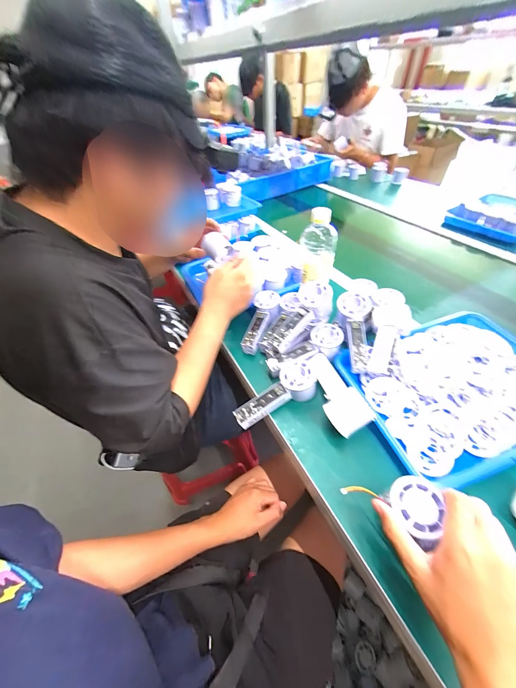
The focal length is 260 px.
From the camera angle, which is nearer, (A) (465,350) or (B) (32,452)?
(A) (465,350)

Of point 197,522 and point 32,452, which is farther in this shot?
point 32,452

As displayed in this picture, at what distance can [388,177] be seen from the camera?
3.988ft

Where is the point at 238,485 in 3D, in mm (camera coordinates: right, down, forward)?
(-40, 298, 539)

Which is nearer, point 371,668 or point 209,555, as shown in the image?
point 209,555

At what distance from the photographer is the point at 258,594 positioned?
43.4 centimetres

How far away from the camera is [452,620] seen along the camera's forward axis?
8.32 inches

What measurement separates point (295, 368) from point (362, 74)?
1624mm

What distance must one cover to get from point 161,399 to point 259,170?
1.221 metres

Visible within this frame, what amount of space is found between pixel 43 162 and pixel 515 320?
35.76 inches

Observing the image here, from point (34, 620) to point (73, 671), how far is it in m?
0.058

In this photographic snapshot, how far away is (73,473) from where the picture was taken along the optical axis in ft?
4.450

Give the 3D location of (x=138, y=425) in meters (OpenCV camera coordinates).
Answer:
(-0.167, 0.114, 0.357)

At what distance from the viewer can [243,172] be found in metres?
1.186

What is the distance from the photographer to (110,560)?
35.2cm

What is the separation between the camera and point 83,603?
0.925ft

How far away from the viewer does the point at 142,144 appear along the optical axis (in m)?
0.302

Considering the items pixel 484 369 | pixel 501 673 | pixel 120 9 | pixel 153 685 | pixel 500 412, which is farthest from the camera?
pixel 484 369

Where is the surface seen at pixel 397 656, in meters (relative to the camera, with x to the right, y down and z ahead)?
(0.353, 0.789, 0.645)

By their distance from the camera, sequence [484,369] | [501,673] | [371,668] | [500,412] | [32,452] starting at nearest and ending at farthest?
1. [501,673]
2. [500,412]
3. [484,369]
4. [371,668]
5. [32,452]

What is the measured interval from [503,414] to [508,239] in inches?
25.23

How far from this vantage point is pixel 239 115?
178.2 cm

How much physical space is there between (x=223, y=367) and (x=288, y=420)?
0.727 feet
